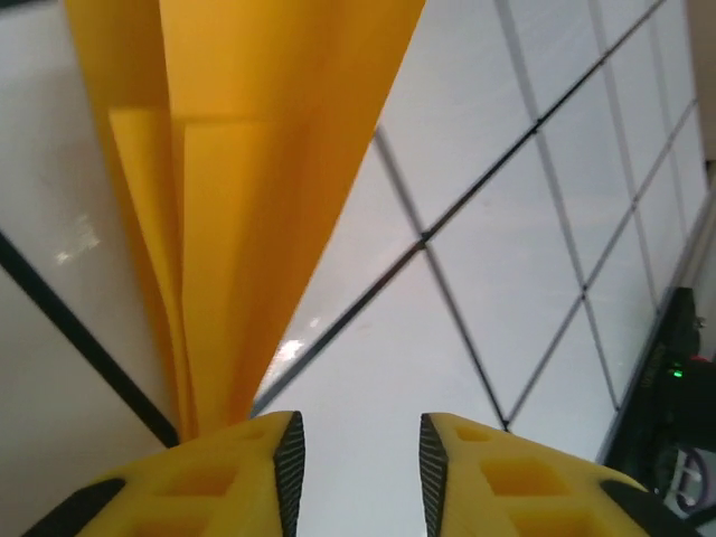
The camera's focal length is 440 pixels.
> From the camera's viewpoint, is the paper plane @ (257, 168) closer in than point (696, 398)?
yep
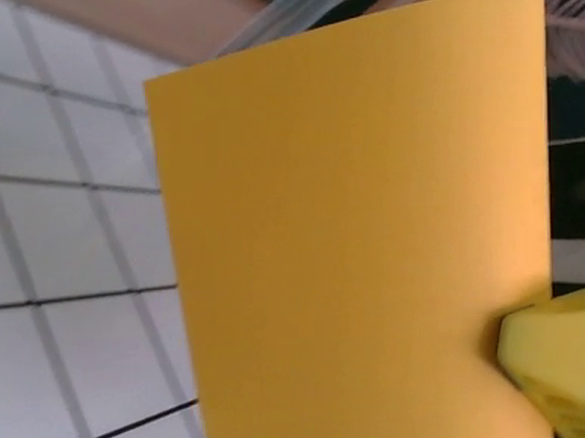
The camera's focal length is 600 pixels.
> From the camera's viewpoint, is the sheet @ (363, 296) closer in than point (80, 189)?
yep
